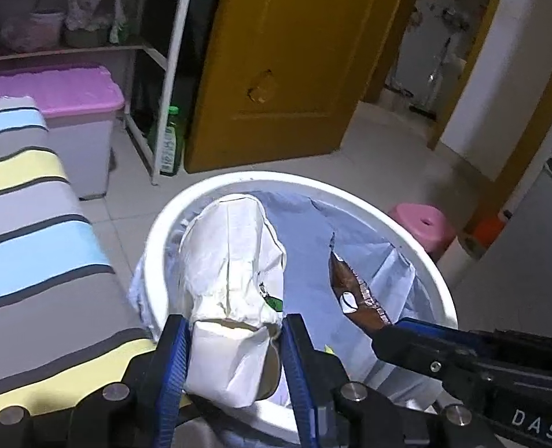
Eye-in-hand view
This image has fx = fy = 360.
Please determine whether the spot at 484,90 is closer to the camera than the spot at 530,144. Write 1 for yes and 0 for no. 0
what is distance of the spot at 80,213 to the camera 0.8 ft
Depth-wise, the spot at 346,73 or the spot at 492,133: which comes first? the spot at 346,73
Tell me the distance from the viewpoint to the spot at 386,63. 8.6 ft
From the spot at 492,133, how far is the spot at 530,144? 4.3 ft
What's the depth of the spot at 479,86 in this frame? 6.6 ft
